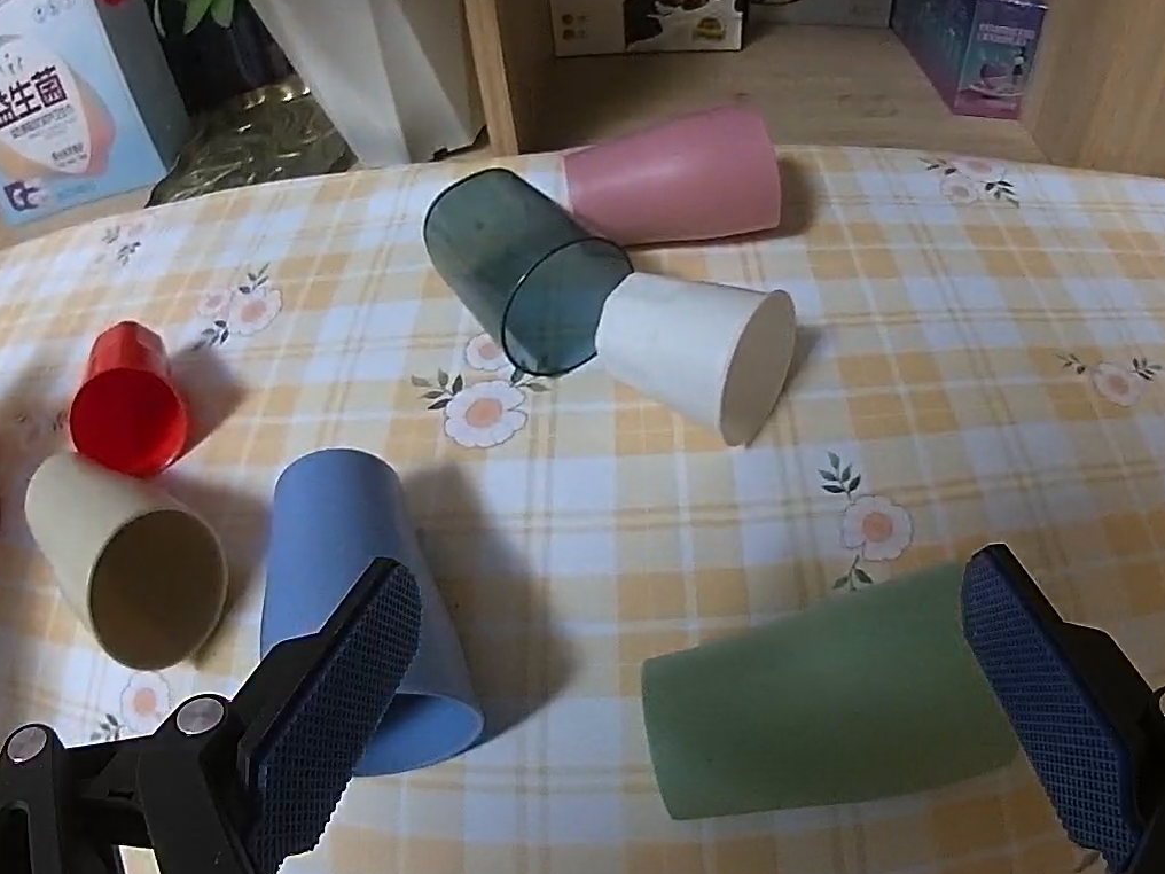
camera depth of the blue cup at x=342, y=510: 217 mm
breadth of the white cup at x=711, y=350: 54 mm
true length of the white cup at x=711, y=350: 82 mm
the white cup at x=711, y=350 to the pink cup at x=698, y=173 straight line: 123 mm
